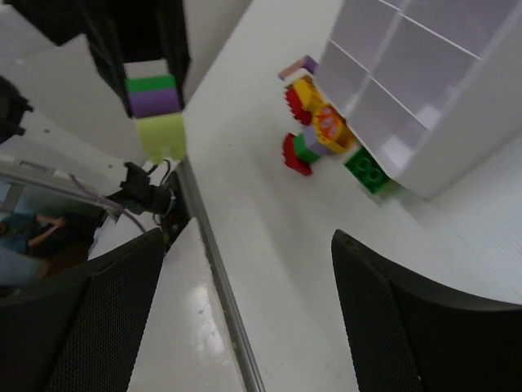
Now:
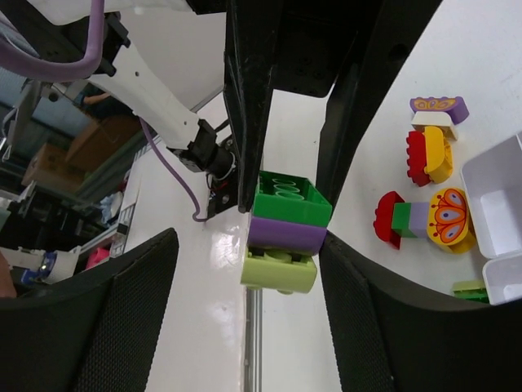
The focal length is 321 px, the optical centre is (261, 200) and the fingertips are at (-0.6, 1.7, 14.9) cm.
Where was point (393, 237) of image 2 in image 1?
[303, 165]
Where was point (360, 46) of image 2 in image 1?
out of view
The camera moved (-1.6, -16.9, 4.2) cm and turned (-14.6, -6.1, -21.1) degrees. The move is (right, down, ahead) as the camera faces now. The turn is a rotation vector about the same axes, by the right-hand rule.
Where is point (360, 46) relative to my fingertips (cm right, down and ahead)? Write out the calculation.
Match in image 1: out of view, so can't triangulate
Estimated depth ≈ 13.0 cm
Right of the camera = (x - centre x) · depth / focal length = (360 - 261) · 13.0 / 321 = 4.0 cm
Down from the camera = (y - centre y) · depth / focal length = (46 - 200) · 13.0 / 321 = -6.2 cm
From the fingertips = (right, down, depth) - fingertips = (4.0, -6.2, 13.0) - (-0.6, 1.7, 14.9) = (4.6, -7.9, -1.9) cm
Between the fingers? no
